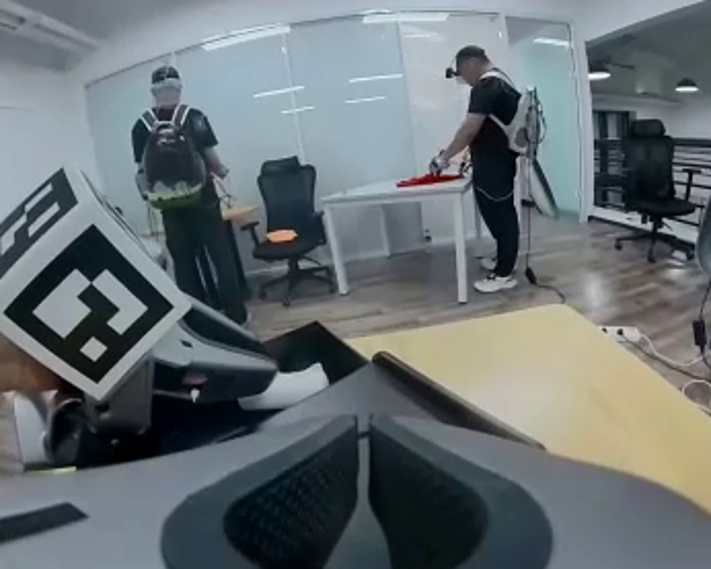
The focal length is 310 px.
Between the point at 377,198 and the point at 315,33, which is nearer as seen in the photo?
the point at 377,198

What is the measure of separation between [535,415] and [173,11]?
3.872 m

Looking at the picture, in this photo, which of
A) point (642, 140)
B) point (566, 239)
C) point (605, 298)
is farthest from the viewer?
point (566, 239)

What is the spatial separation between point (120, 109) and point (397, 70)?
2.798 metres

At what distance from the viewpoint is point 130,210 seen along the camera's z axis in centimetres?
279.9

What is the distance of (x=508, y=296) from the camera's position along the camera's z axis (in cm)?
190.4

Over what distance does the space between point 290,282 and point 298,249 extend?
348mm

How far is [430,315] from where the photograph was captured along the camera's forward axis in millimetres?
1877

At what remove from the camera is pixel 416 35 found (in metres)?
2.431

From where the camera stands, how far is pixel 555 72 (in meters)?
2.658

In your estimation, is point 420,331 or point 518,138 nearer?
point 420,331

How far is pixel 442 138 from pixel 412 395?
122.75 inches

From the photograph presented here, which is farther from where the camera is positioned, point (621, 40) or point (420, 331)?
point (621, 40)

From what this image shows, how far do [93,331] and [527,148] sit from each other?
2156mm

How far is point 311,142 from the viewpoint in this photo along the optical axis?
8.982 feet

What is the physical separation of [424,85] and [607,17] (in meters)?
2.225

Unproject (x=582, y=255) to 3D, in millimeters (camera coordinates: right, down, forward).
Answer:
(1939, -226, 2286)

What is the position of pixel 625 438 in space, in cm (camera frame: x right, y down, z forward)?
(21.9, 13.0, 19.1)

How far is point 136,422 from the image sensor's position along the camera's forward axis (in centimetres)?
13.3

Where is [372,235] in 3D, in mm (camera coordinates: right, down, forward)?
(173, -488, 3038)

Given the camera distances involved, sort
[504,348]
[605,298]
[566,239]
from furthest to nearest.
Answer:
[566,239] > [605,298] > [504,348]

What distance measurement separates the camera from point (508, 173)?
1.746 metres

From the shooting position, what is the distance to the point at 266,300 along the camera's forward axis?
2499mm
